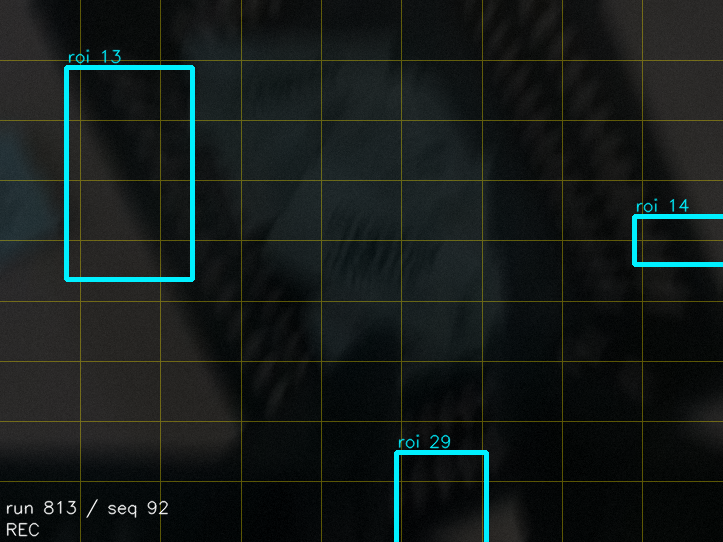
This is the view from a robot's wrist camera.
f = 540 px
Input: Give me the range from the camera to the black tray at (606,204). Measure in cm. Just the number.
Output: 14.0
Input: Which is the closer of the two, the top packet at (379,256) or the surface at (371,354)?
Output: surface at (371,354)
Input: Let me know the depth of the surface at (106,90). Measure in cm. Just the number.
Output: 12.3
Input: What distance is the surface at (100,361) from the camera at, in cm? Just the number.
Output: 17.8
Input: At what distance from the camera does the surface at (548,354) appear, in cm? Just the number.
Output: 8.7
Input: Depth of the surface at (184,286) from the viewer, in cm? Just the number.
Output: 12.1
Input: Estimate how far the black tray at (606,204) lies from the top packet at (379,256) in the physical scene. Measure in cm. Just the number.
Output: 6.4
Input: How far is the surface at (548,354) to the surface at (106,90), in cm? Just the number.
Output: 11.0
